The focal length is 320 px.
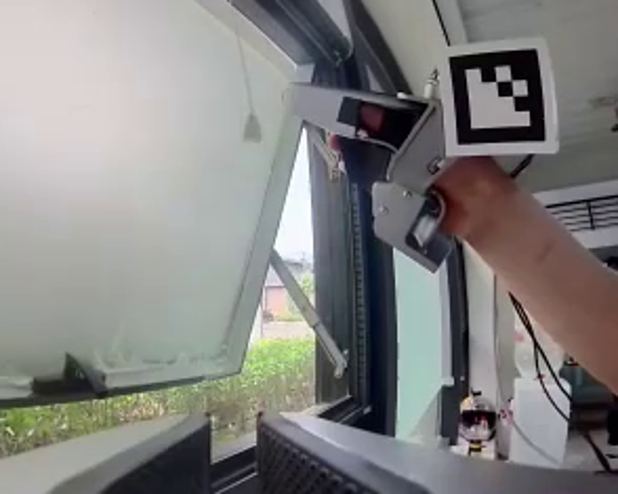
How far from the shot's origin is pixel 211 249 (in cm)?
62.2

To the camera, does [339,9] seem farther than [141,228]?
Yes

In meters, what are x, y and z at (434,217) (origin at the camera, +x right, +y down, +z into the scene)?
(0.092, -0.022, 0.236)

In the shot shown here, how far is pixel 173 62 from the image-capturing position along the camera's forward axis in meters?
0.471

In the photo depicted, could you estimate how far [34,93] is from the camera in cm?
29.7

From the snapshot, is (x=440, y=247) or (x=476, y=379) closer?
(x=440, y=247)

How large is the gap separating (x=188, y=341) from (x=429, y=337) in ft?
4.584

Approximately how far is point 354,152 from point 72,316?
45.7 centimetres

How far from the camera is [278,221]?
0.715 metres

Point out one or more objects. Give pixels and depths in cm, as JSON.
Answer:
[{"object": "roller blind", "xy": [49, 131], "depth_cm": 32.6}]

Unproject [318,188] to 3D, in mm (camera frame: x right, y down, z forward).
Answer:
(23, -132, 716)

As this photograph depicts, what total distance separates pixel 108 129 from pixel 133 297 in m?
0.285

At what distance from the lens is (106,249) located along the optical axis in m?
0.429

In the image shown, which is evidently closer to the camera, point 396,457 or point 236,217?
point 396,457

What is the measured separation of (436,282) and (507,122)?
1925 millimetres

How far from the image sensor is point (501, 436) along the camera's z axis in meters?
1.964

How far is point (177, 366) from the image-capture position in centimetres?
57.7

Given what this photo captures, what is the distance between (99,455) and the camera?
2.23 inches
